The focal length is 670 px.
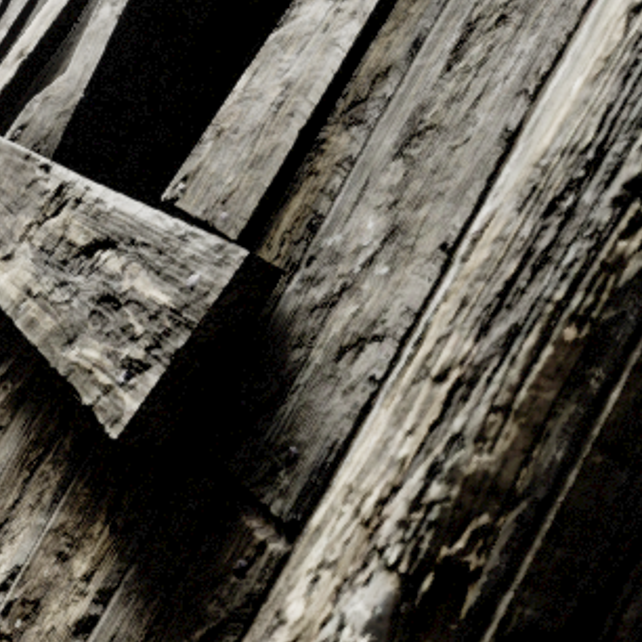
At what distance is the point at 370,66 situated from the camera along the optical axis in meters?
1.05

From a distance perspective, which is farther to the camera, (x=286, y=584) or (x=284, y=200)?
(x=284, y=200)

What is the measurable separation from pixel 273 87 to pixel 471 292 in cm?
58

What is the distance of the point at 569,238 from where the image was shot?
2.26 ft

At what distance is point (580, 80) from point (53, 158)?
4.45 feet

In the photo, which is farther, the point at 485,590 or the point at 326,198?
the point at 326,198

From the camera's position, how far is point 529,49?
2.83 feet

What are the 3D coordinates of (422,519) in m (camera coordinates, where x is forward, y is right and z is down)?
(0.65, 0.10, 0.19)

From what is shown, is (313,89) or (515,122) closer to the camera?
(515,122)

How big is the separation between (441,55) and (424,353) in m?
0.47

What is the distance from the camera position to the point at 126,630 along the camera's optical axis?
90 cm

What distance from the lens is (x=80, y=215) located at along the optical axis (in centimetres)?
125

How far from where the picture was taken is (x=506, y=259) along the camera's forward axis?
73 centimetres

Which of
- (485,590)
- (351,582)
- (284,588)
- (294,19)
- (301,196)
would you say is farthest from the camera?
(294,19)

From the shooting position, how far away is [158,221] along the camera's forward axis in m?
1.10

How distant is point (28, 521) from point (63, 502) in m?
0.10

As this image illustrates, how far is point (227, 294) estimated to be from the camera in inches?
36.7

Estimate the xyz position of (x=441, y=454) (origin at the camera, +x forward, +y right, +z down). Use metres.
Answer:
(0.67, 0.12, 0.13)

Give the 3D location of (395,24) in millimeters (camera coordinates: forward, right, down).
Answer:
(1052, 116, -464)

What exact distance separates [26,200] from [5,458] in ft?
1.84

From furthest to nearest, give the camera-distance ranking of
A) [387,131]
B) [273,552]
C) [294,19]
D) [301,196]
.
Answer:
[294,19], [301,196], [387,131], [273,552]

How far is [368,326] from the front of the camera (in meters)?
0.84

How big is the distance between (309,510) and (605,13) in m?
0.69
